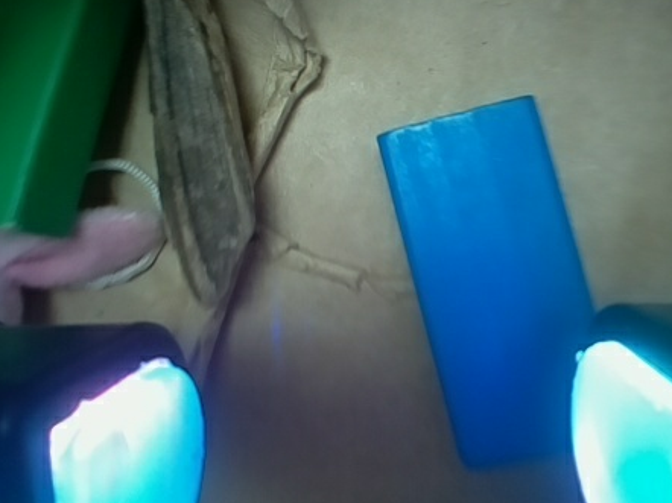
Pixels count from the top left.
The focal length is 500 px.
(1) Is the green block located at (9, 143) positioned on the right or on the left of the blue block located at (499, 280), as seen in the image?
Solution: left
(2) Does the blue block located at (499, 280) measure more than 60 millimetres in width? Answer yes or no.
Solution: No
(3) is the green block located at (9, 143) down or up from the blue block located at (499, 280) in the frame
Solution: up
